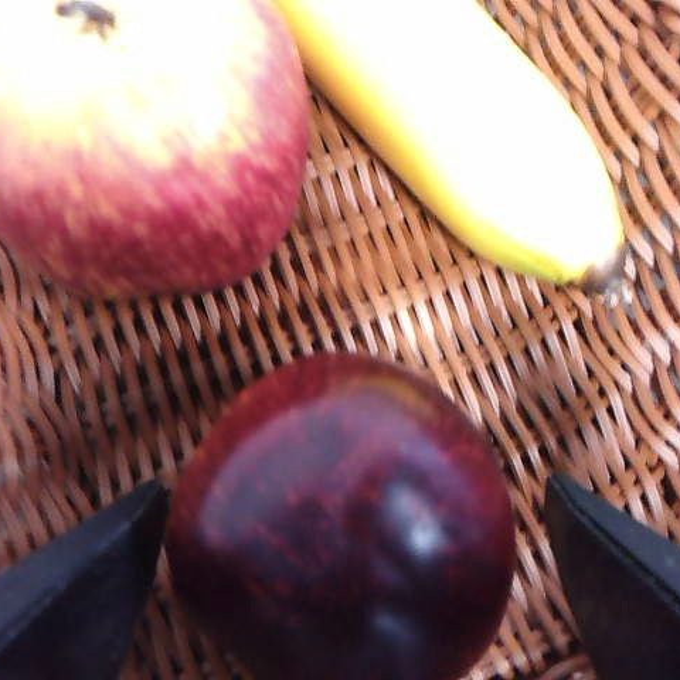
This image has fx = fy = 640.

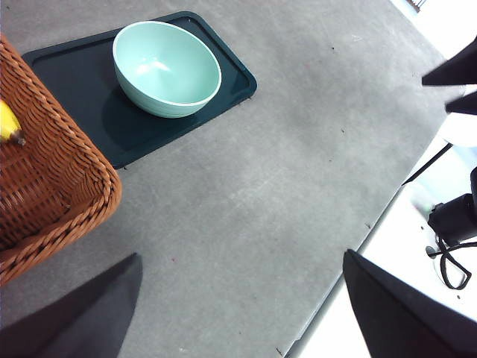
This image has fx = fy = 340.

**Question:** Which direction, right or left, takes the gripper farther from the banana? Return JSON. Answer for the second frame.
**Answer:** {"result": "right"}

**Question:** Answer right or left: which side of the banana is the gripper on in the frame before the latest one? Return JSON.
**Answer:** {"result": "left"}

